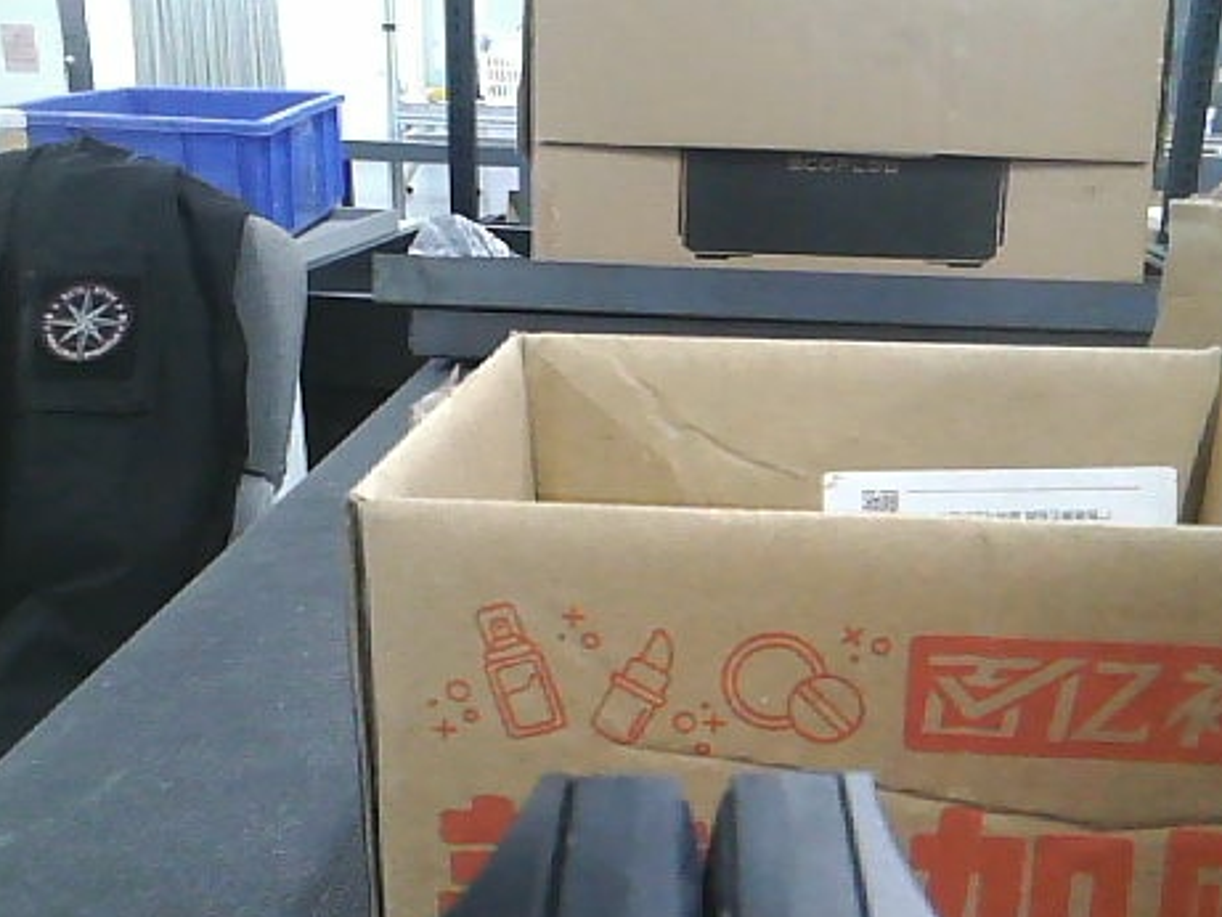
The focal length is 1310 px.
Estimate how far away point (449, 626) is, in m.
0.241
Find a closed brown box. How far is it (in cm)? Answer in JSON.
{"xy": [846, 123], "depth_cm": 89.8}
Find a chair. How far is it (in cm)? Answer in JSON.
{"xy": [75, 414], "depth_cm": 119.4}
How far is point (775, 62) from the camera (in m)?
0.887
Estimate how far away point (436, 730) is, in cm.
24.8
